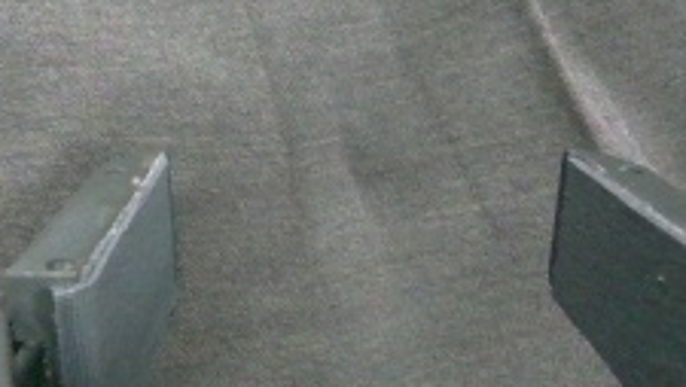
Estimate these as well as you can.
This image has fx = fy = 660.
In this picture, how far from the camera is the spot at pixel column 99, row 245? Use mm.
~73 mm
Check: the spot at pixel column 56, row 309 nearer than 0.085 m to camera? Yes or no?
yes
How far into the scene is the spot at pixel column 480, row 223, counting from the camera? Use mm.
~157 mm
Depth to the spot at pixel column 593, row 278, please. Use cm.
~9.4 cm
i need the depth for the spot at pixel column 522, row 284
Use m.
~0.156 m
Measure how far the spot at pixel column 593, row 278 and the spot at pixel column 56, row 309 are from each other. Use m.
~0.069 m
